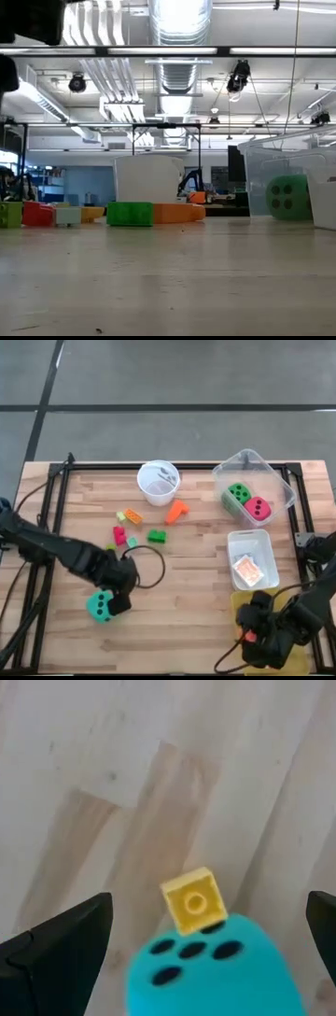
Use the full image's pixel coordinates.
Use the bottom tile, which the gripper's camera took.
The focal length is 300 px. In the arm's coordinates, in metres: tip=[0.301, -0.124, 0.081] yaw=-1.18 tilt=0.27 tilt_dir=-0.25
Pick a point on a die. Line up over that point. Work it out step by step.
Die: at (204, 974)
Going straight down, the gripper lands at: (177, 861)
Offset right in the picture: about 0.004 m
Offset up in the picture: about -0.045 m
Picture right, in the arm's axes = (cos(yaw), sin(yaw)) = (cos(-1.18), sin(-1.18)) = (0.381, -0.925)
Picture up, in the arm's axes = (-sin(yaw), cos(yaw)) = (0.925, 0.381)
Move = offset right * picture right + offset up * picture up = 0.004 * (0.381, -0.925) + (-0.045) * (0.925, 0.381) = (-0.040, -0.021) m
Target = tip + move = (0.301, -0.124) + (-0.040, -0.021) = (0.261, -0.145) m
Length of the move = sqrt((-0.040)^2 + (-0.021)^2) = 0.045 m
Lined up to begin with (within 0.02 m)? 0.045 >= 0.02, so no
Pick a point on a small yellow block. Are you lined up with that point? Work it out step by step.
Small yellow block: at (193, 901)
Going straight down, the gripper lands at: (177, 861)
Offset right in the picture: about 0.007 m
Offset up in the picture: about -0.022 m
Picture right, in the arm's axes = (cos(yaw), sin(yaw)) = (cos(-1.18), sin(-1.18)) = (0.381, -0.925)
Picture up, in the arm's axes = (-sin(yaw), cos(yaw)) = (0.925, 0.381)
Move = offset right * picture right + offset up * picture up = 0.007 * (0.381, -0.925) + (-0.022) * (0.925, 0.381) = (-0.018, -0.015) m
Target = tip + move = (0.301, -0.124) + (-0.018, -0.015) = (0.283, -0.139) m
Length of the move = sqrt((-0.018)^2 + (-0.015)^2) = 0.023 m
Lined up (within 0.02 m)? 0.023 >= 0.02, so no
